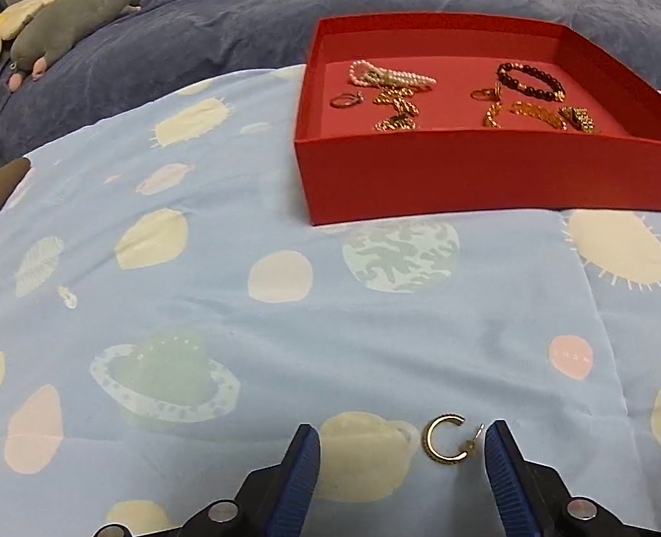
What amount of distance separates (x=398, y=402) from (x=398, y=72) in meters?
0.265

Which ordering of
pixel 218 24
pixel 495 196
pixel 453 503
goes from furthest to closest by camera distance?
pixel 218 24 > pixel 495 196 > pixel 453 503

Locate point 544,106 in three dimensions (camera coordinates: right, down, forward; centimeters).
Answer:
(16.0, -13.6, 26.8)

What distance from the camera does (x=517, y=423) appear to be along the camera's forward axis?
0.395 ft

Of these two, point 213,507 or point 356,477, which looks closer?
point 213,507

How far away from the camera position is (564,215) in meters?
0.186

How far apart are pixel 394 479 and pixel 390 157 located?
0.418 ft

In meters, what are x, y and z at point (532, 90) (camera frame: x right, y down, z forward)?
(0.155, -0.153, 0.277)

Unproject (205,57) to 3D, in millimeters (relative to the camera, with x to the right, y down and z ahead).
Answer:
(-265, -428, 703)

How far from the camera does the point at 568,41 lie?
295 mm

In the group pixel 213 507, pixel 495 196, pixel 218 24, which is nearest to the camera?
pixel 213 507

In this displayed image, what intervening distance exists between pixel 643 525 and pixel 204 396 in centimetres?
17.1

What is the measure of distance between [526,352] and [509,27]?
334 millimetres

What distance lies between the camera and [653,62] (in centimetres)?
60.2

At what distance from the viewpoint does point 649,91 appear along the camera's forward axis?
20.1 centimetres

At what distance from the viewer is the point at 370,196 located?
0.607 feet

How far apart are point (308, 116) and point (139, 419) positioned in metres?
0.169

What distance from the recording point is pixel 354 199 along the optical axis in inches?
7.34

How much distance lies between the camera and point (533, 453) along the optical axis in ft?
0.368

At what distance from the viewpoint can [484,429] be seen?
12.1cm

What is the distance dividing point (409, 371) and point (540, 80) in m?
0.309

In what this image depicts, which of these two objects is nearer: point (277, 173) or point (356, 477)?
point (356, 477)
